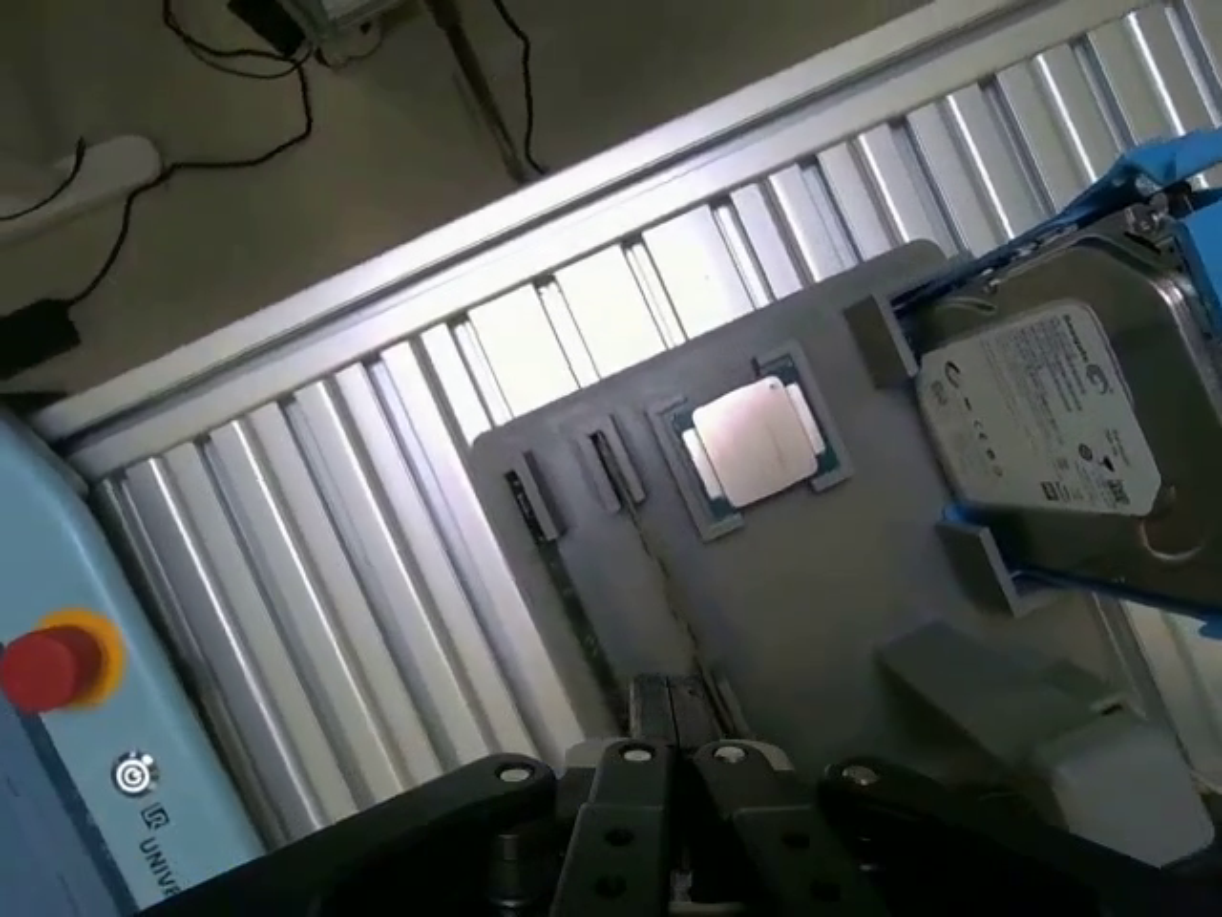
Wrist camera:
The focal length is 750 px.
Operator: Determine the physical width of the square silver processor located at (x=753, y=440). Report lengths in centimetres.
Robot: Somewhere near 4.9 centimetres.
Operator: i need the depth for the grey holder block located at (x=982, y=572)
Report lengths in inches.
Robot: The grey holder block located at (x=982, y=572) sits about 10.8 inches away.
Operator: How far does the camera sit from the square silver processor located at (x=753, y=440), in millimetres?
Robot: Close to 289 millimetres.
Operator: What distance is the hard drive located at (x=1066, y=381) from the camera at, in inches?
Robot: Around 7.8 inches.
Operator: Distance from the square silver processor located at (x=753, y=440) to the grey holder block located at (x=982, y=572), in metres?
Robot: About 0.097 metres.
